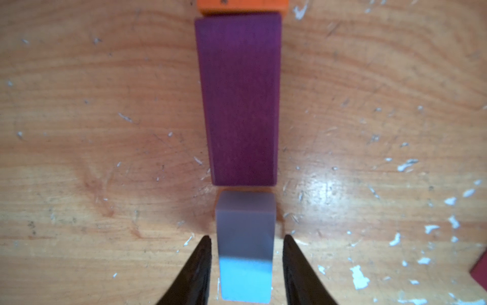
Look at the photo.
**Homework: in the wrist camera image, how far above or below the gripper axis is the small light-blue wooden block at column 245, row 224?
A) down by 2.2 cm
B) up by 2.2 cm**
B)

